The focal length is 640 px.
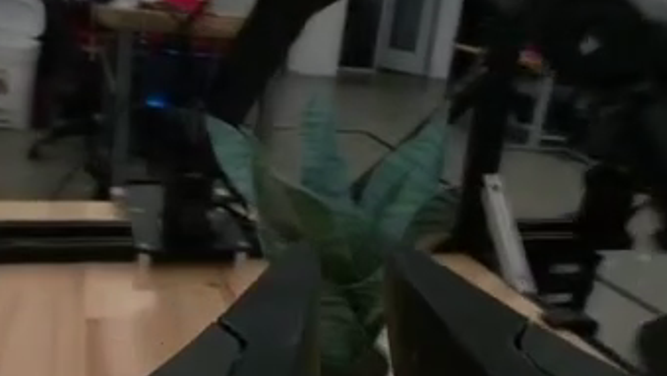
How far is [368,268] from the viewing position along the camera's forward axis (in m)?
0.369

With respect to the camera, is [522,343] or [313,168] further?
[313,168]

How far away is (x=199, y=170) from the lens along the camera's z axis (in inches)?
26.43

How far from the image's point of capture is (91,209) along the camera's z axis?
2.473 ft

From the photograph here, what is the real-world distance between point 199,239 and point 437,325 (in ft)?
2.127

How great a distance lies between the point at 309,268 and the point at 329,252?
27.0cm

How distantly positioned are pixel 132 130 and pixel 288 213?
7.593ft

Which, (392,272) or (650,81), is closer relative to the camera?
(392,272)

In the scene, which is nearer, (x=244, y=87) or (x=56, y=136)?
(x=244, y=87)

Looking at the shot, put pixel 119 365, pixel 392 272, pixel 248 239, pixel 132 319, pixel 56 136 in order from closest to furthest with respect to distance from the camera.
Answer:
pixel 392 272
pixel 119 365
pixel 132 319
pixel 248 239
pixel 56 136

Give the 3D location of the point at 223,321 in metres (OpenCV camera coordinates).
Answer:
(-0.013, 0.016, 0.075)

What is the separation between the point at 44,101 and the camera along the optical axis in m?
3.615

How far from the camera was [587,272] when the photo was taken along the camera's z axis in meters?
0.920

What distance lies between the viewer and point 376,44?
17.304 ft

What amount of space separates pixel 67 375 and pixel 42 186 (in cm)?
278.0

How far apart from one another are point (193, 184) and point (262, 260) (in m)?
0.118

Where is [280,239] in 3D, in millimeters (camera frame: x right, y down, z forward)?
(-32, 30, 373)

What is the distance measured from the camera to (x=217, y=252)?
0.700m

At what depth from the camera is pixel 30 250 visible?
25.14 inches

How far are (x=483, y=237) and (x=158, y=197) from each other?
1.347 feet

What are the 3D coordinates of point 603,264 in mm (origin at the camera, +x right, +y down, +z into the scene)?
(383, 109, 935)

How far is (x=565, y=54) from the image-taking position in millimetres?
354

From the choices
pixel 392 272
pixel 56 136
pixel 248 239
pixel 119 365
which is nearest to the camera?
pixel 392 272
